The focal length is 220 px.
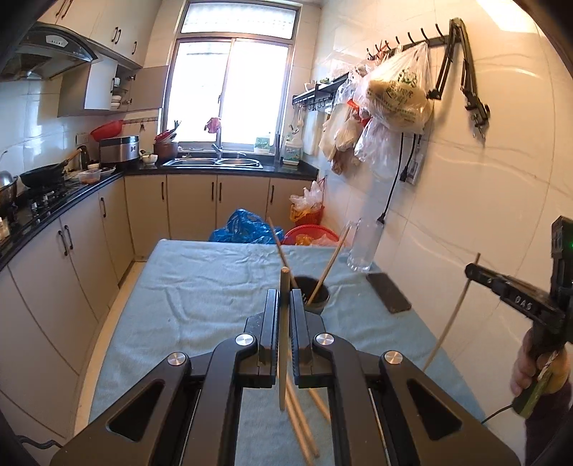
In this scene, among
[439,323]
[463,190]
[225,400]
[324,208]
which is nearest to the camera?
[225,400]

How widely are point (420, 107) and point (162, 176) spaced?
4.960 feet

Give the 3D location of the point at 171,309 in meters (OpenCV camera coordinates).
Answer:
(-0.237, 0.148, 0.400)

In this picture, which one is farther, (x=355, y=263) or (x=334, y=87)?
(x=334, y=87)

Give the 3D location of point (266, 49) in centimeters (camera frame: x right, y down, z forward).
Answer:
(-17.1, -181.2, 152.1)

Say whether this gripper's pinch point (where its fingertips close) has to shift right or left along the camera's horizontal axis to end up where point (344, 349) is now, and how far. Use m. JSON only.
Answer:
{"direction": "right", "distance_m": 0.021}

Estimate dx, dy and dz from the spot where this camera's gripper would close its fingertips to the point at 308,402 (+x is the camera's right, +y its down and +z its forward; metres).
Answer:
(0.039, 0.223, 0.147)

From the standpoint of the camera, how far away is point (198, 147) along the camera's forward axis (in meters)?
1.826

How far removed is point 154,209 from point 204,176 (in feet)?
1.505

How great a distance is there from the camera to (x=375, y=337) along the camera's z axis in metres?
0.415

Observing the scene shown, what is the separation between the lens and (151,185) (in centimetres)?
132.1

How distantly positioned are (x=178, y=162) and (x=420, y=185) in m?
1.630

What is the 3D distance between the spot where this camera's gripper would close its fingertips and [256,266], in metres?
0.474

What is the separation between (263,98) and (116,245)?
1.762m

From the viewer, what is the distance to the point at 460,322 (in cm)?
44.9

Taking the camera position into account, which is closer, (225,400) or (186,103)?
(225,400)

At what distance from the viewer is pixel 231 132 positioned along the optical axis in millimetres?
1846

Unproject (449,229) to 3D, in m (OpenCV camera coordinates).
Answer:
(0.493, -0.027, 0.523)

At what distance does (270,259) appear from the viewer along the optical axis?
0.640m

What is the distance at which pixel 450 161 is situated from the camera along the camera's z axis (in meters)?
0.499

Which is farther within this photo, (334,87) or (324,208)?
(324,208)

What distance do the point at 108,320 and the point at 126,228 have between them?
0.711 meters

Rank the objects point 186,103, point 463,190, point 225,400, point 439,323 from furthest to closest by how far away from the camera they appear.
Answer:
point 186,103 > point 439,323 > point 463,190 > point 225,400

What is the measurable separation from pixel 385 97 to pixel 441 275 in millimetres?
571

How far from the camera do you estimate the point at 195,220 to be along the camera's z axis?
1.517 meters

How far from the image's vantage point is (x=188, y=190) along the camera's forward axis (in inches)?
55.45

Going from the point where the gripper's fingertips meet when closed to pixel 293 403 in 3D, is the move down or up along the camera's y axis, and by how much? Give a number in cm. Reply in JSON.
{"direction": "down", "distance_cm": 22.0}
